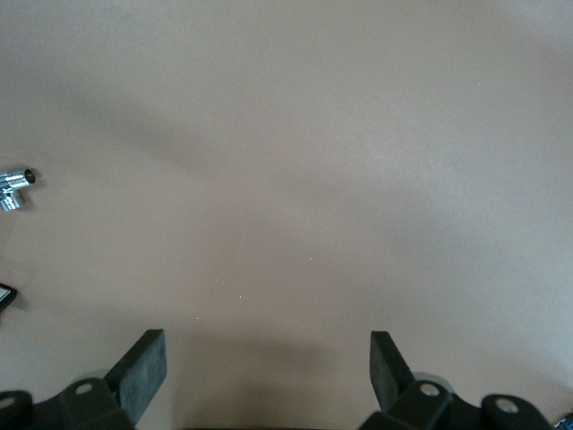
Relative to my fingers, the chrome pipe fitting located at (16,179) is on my left.
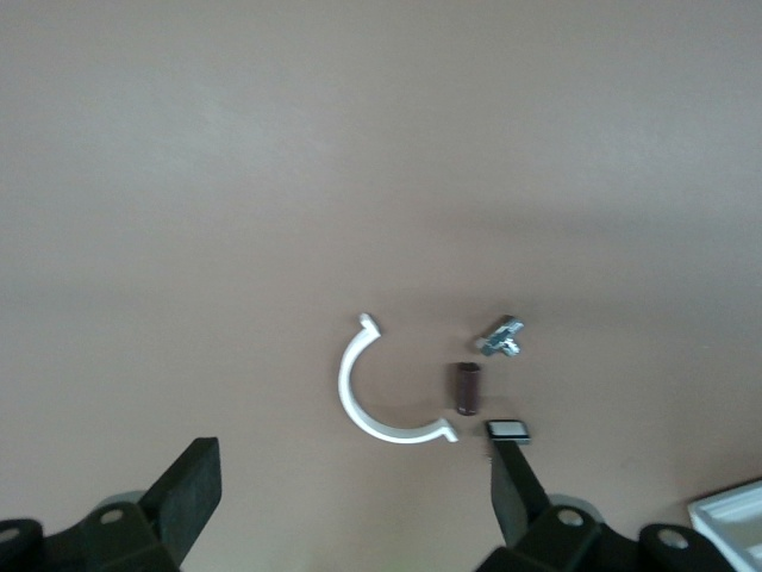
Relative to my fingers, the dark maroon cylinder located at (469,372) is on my right.
